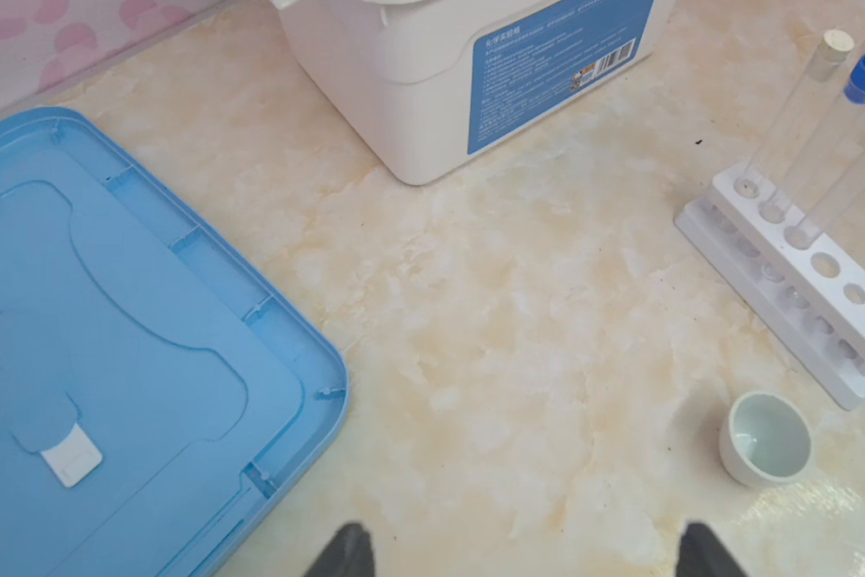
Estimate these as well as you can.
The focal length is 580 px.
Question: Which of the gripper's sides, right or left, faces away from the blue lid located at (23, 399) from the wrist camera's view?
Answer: Right.

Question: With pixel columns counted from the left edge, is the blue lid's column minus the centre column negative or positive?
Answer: Negative.

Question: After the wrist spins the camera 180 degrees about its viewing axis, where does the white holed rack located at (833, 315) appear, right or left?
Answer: Left.

